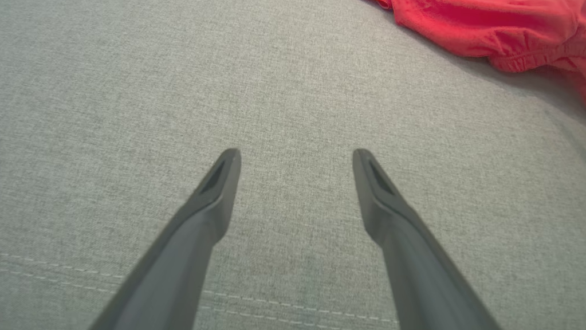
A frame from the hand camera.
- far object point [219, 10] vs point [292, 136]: point [219, 10]
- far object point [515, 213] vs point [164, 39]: point [164, 39]
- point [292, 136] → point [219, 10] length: 0.16 m
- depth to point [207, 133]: 0.17 m
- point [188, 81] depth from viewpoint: 0.19 m
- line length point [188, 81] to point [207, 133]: 0.05 m
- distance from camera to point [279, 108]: 0.19 m
